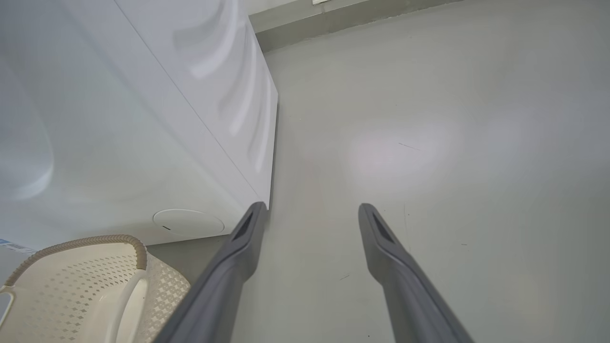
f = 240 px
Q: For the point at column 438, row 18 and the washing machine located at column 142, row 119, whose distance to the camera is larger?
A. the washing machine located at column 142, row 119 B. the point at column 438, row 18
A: B
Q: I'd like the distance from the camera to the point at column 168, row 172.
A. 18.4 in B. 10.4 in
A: B
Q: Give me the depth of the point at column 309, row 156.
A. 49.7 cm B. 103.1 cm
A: A
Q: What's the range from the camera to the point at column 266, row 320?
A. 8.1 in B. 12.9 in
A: B
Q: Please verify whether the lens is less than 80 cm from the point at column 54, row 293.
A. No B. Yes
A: B
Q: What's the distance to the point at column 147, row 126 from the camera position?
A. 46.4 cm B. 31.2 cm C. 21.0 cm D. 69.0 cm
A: C
